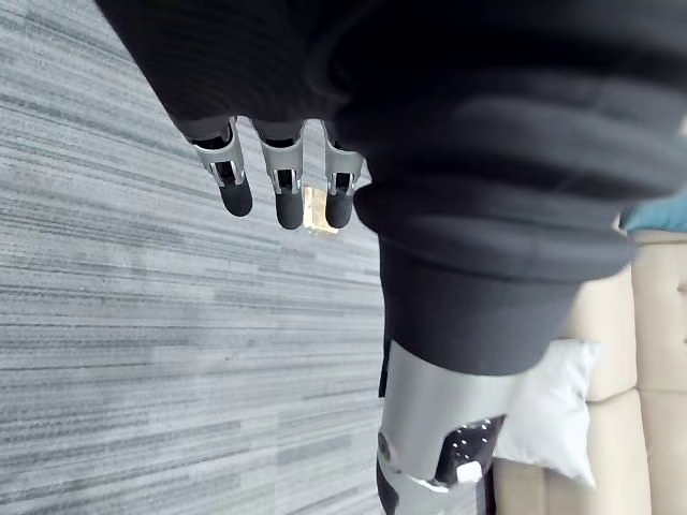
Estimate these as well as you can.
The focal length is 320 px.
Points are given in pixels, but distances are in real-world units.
1. I'd like to know the distance between pixel (10, 86) and pixel (399, 405). Round it. Spell it out.
Sixty-six centimetres
2. Tell me the distance from the viewpoint to pixel (399, 405). Round it. Spell it out.
Eight centimetres
3. How far do you reckon pixel (490, 395) is from pixel (61, 245)? Round it. Spell it out.
Fifty-nine centimetres
4. Looking at this photo, what's the depth of pixel (225, 381)? Round it. Spell it out.
Fifty-nine centimetres
5. what's the real distance pixel (225, 381) to pixel (452, 114)
Round it. Spell it out.
Sixty-four centimetres
6. Pixel (10, 86) nearer to the lens than pixel (490, 395)?
No
7. How far into the scene is pixel (452, 114), counting from the camera? Round it. Spell it out.
Five centimetres
8. Between pixel (453, 445) and pixel (61, 245), which is nearer the lens?
Pixel (453, 445)
